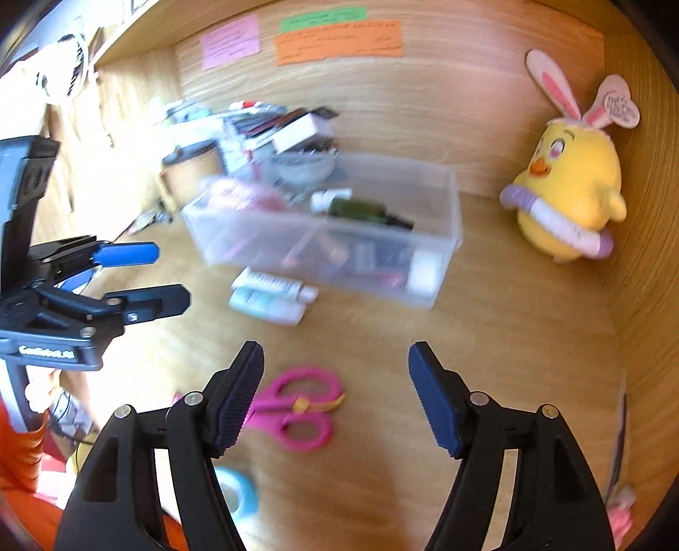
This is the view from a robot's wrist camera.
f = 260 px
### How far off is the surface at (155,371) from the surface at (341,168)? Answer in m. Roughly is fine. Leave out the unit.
0.31

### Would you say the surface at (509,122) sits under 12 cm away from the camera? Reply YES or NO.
NO

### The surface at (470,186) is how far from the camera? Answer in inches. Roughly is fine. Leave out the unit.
14

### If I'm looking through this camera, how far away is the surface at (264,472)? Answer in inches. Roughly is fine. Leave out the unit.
5

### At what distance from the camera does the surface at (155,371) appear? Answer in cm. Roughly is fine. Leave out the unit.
19

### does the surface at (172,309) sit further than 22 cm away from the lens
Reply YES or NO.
NO

